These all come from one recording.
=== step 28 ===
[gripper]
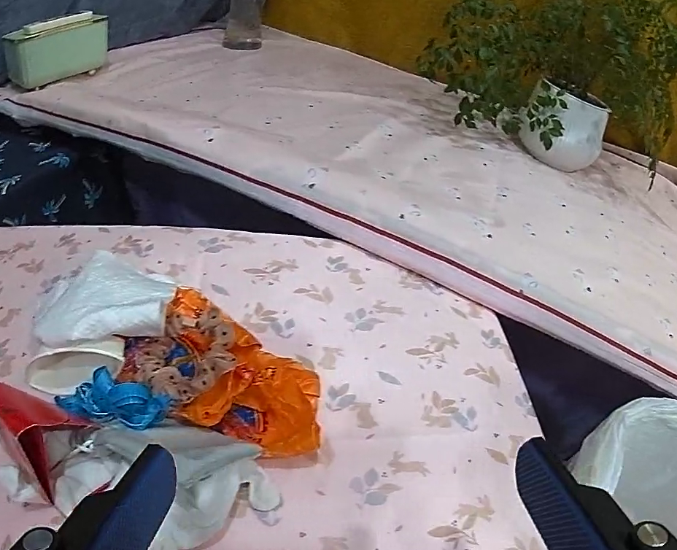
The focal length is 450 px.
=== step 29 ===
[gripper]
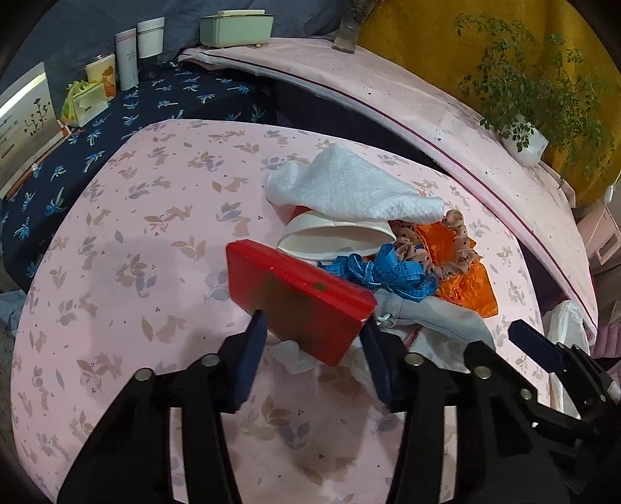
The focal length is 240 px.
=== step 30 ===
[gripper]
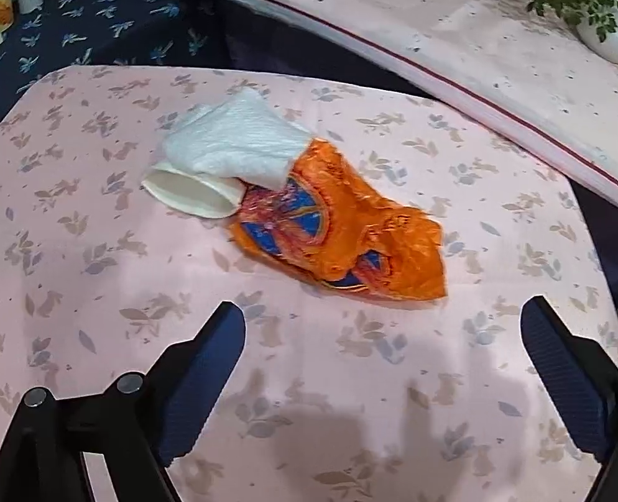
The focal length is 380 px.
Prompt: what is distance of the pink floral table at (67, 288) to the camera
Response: 25 cm

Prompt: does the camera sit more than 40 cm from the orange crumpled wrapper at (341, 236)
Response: no

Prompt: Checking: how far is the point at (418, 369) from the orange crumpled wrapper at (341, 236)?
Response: 10 cm

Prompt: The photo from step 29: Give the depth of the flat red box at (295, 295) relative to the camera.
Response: 12 cm

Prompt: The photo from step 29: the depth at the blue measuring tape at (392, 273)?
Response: 16 cm

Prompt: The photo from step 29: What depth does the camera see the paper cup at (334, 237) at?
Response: 18 cm

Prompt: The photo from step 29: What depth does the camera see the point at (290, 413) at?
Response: 13 cm

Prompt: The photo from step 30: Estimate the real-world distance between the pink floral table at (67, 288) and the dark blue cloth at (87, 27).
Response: 49 cm

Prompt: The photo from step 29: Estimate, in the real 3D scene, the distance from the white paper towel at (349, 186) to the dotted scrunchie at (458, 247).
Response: 10 cm

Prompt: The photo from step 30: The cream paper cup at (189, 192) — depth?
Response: 28 cm

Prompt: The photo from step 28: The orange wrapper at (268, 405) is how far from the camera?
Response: 29 cm

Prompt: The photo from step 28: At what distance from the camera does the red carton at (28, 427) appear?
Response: 18 cm

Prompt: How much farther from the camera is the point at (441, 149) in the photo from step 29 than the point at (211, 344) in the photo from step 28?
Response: 6 cm

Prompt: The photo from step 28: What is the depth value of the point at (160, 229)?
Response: 44 cm

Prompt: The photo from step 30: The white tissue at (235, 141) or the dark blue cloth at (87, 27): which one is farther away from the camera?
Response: the dark blue cloth

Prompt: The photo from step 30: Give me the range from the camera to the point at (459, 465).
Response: 20 cm

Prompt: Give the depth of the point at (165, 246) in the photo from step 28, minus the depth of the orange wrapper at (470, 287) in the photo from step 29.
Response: 22 cm

